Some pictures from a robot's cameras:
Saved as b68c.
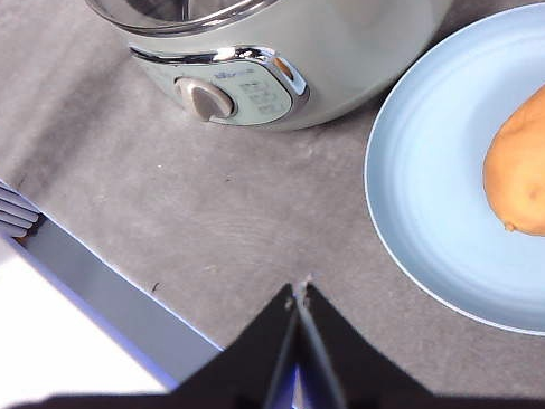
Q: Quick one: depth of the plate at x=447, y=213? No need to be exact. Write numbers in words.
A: Thirty-one centimetres
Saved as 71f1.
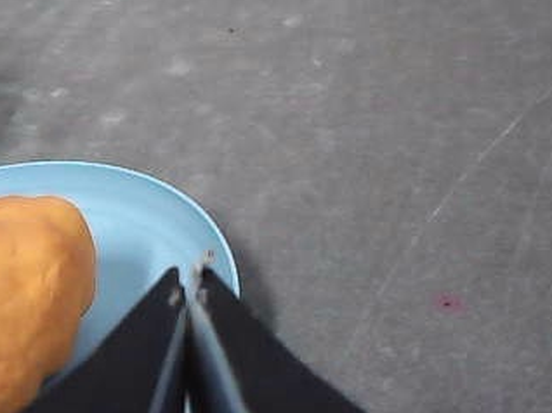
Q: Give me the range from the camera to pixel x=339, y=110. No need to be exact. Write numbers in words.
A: Forty-one centimetres
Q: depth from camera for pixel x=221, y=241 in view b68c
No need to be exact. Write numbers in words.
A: Thirty-nine centimetres
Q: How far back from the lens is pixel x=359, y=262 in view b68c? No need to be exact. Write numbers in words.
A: Thirty-three centimetres
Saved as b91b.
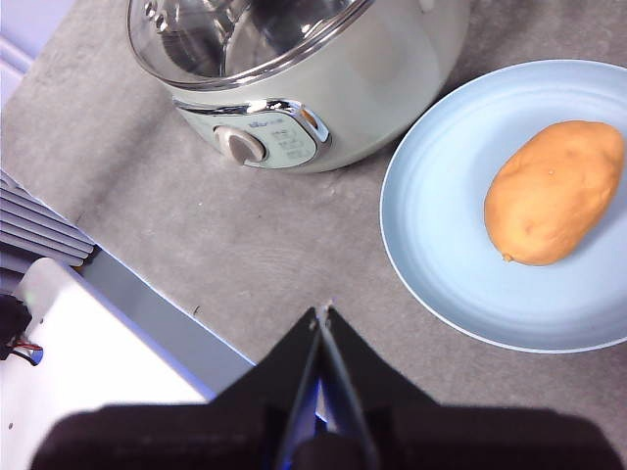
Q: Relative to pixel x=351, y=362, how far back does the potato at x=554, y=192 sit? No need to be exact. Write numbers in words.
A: Fifteen centimetres
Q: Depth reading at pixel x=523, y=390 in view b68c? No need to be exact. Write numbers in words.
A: Twenty-six centimetres
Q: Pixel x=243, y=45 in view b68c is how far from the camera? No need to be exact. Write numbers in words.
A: Twenty-eight centimetres
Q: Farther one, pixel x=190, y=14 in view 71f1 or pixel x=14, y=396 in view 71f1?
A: Pixel x=190, y=14 in view 71f1
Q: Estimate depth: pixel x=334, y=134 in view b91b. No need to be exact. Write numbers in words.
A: Thirty-one centimetres
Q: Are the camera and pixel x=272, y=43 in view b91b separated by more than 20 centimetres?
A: Yes
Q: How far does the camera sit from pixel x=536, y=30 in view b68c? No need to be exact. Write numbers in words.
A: Thirty-one centimetres
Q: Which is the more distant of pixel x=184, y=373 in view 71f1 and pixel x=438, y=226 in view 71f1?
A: Pixel x=438, y=226 in view 71f1
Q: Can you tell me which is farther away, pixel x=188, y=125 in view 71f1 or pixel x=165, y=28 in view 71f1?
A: Pixel x=165, y=28 in view 71f1
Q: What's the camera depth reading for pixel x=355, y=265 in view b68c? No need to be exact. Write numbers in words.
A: Thirty-three centimetres
